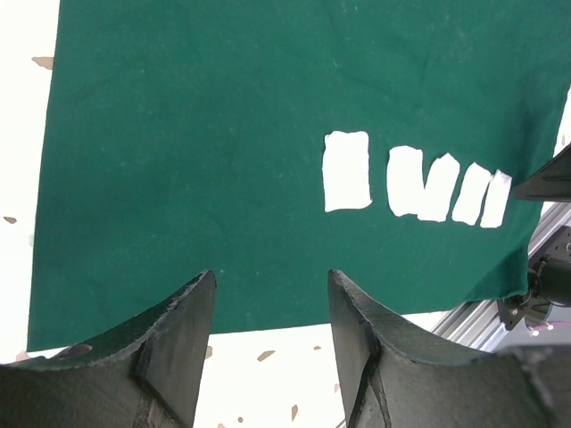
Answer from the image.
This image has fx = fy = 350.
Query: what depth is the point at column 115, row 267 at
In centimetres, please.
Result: 22.7 cm
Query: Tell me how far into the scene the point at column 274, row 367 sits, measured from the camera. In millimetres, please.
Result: 309 mm
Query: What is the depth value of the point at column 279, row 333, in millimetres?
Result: 306 mm
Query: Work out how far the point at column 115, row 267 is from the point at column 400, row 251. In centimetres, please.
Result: 26.8 cm
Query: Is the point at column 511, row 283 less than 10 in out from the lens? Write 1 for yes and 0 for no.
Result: 0
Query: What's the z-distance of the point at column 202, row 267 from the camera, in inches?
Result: 10.2 in
